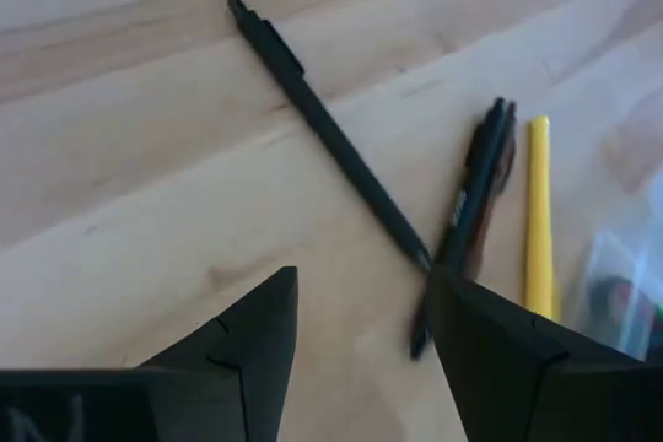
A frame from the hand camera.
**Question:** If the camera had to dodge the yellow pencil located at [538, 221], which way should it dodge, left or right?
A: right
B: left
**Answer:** B: left

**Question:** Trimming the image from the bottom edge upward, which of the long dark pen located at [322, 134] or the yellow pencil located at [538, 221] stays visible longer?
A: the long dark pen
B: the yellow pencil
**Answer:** A: the long dark pen

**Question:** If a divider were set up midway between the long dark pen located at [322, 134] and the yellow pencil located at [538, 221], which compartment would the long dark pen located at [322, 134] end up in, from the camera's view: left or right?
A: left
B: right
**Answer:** A: left

